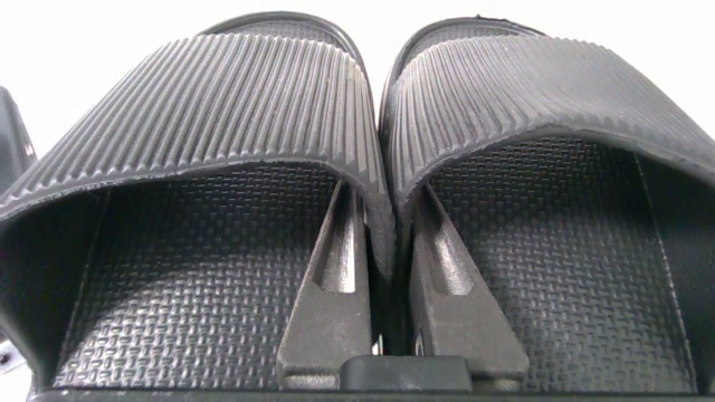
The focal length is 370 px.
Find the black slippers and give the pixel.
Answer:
(225,112)

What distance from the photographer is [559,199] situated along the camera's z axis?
0.419ft
